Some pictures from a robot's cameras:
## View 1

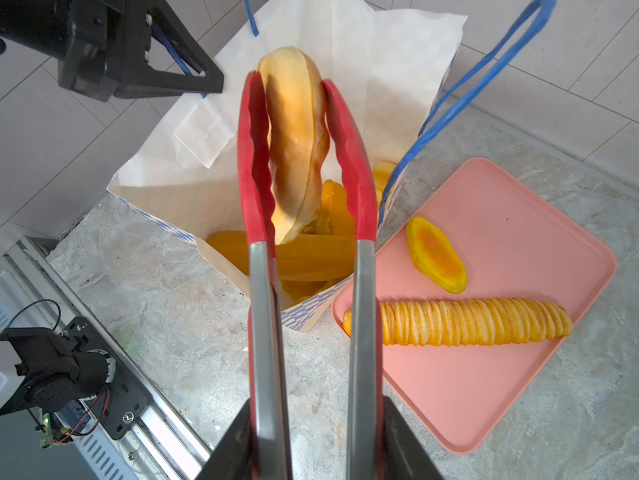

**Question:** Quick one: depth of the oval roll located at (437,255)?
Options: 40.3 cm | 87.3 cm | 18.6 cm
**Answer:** 40.3 cm

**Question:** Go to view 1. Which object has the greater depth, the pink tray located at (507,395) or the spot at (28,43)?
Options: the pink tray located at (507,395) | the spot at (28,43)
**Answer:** the pink tray located at (507,395)

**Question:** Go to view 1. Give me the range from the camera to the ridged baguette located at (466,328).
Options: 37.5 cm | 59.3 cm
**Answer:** 37.5 cm

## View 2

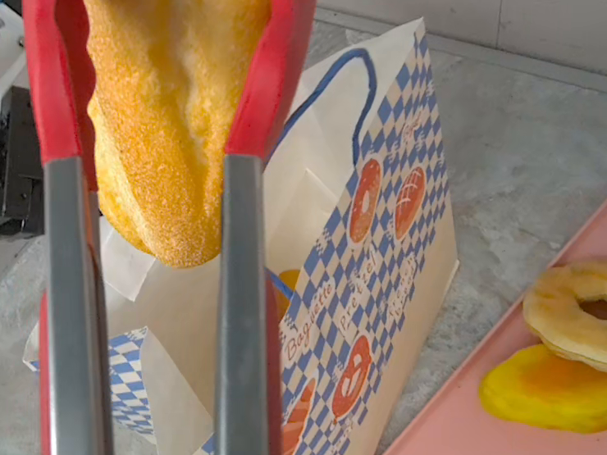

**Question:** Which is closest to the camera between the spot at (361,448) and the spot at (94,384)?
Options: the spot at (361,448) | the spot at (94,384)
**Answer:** the spot at (94,384)

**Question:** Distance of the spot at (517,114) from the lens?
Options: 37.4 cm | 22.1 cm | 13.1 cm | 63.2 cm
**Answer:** 63.2 cm

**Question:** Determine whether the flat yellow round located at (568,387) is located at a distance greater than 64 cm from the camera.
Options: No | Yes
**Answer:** No

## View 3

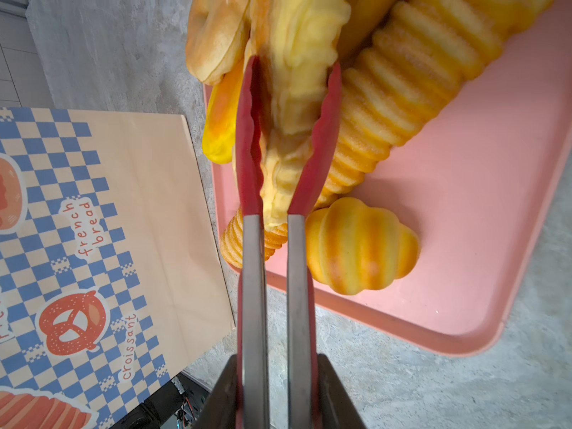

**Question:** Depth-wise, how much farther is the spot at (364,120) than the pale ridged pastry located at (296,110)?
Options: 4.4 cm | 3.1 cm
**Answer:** 3.1 cm

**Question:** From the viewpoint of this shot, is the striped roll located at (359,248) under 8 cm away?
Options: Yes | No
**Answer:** No

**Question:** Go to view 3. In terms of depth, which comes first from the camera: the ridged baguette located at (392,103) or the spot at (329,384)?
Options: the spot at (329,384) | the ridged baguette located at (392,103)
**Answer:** the spot at (329,384)

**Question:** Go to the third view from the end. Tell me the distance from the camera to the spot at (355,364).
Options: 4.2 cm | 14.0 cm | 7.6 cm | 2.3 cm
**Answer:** 7.6 cm

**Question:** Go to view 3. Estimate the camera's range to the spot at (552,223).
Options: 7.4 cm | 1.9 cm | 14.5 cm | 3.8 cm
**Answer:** 14.5 cm

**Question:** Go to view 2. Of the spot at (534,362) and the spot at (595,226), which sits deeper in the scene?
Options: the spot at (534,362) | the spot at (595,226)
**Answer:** the spot at (595,226)

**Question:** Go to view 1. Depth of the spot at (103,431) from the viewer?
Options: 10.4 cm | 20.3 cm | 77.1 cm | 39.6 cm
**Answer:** 39.6 cm

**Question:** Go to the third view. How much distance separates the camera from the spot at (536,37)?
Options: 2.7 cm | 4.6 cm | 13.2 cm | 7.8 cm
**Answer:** 13.2 cm

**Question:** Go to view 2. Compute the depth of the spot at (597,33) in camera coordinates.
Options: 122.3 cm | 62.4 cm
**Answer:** 62.4 cm

